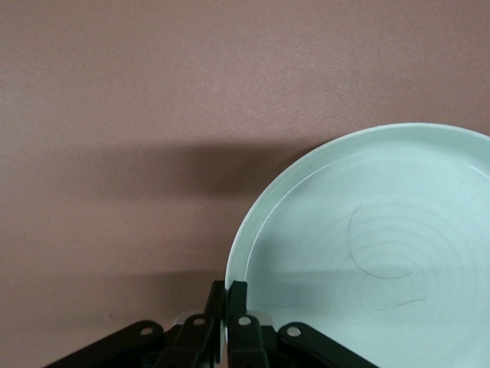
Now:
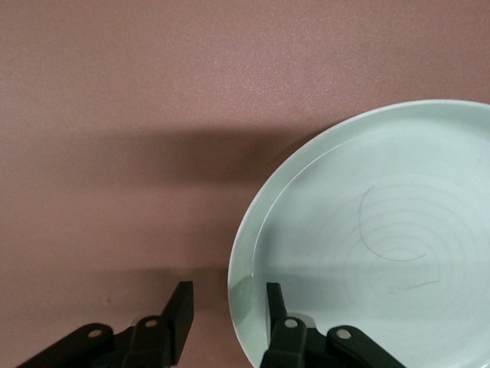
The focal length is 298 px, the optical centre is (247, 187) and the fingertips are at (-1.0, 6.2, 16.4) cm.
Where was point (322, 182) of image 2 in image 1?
[316, 198]
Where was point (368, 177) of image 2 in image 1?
[357, 196]
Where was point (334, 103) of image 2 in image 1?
[327, 126]
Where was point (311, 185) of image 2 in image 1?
[303, 201]
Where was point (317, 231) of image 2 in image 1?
[308, 247]
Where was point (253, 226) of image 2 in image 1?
[248, 238]
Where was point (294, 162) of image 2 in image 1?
[286, 178]
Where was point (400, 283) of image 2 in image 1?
[388, 300]
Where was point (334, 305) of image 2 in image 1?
[324, 320]
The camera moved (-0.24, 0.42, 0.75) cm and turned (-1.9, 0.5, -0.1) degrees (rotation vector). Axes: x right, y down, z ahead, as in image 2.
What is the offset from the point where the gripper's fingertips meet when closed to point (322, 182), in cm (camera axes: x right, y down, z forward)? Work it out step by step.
In image 1: (316, 198)
Lens distortion: small
Without the rotation = (316, 198) rotated by (1.9, -0.5, 0.1) degrees = (313, 188)
Disparity in x = 313 - 322 = -9 px, too small to triangulate
Estimated depth ≈ 14.7 cm
Right of the camera = (x - centre x) · depth / focal length = (322 - 247) · 14.7 / 298 = 3.7 cm
Down from the camera = (y - centre y) · depth / focal length = (182 - 187) · 14.7 / 298 = -0.2 cm
From the fingertips = (right, down, depth) - fingertips = (3.7, -0.2, 14.7) - (-1.0, 6.2, 16.4) = (4.7, -6.4, -1.7) cm
Would closing now pinch that exact spot? no
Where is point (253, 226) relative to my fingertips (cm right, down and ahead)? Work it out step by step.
In image 1: (248, 238)
Lens distortion: small
Without the rotation = (248, 238) rotated by (1.9, -0.5, 0.1) degrees = (245, 228)
Disparity in x = 245 - 253 = -8 px, too small to triangulate
Estimated depth ≈ 15.2 cm
Right of the camera = (x - centre x) · depth / focal length = (253 - 247) · 15.2 / 298 = 0.3 cm
Down from the camera = (y - centre y) · depth / focal length = (226 - 187) · 15.2 / 298 = 2.0 cm
From the fingertips = (right, down, depth) - fingertips = (0.3, 2.0, 15.2) - (-1.0, 6.2, 16.4) = (1.3, -4.2, -1.2) cm
Would closing now pinch that exact spot? no
